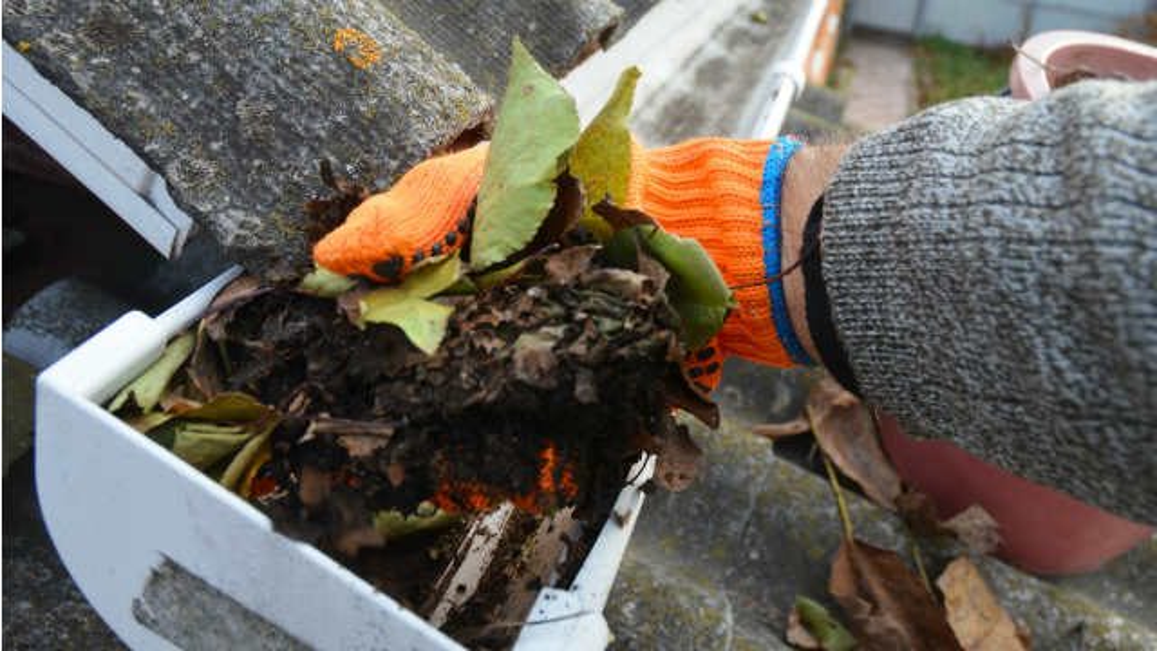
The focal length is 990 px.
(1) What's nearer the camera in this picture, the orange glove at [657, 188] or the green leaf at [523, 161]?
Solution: The green leaf
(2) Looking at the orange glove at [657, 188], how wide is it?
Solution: 9.6 cm
